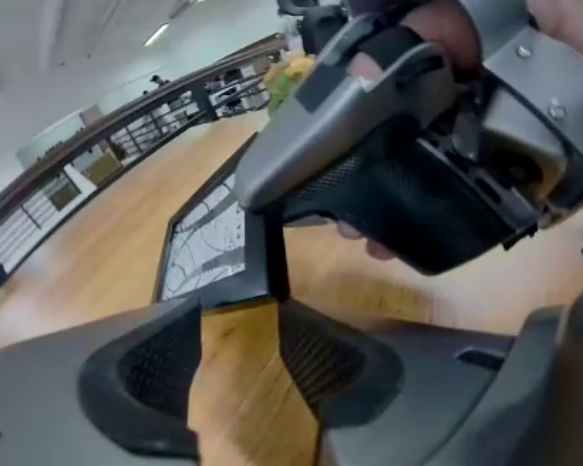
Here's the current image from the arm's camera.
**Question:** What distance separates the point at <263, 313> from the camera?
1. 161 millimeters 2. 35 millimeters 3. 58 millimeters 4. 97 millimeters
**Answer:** 1

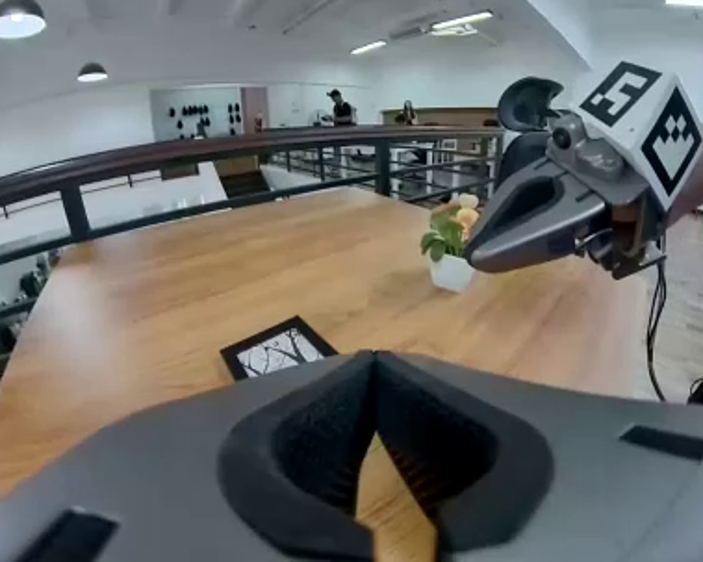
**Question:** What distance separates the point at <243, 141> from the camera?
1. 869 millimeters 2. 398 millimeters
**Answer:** 1

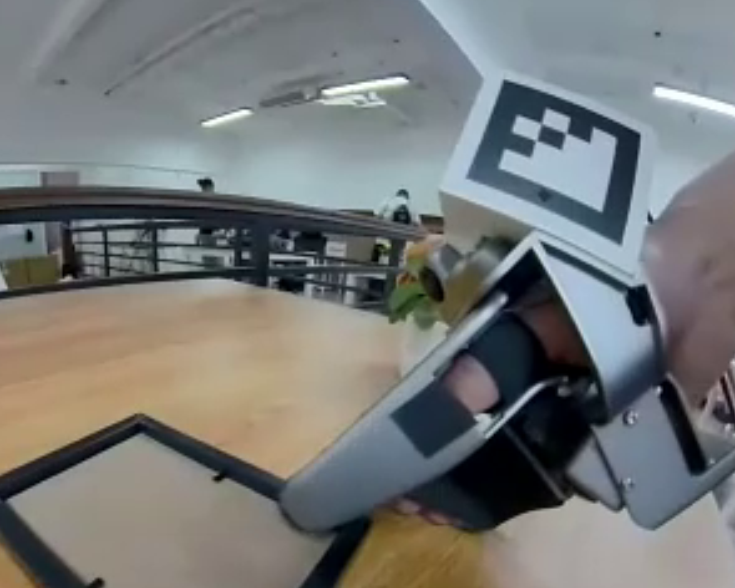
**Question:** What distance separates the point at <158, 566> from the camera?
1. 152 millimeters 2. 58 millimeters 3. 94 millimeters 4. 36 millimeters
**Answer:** 3

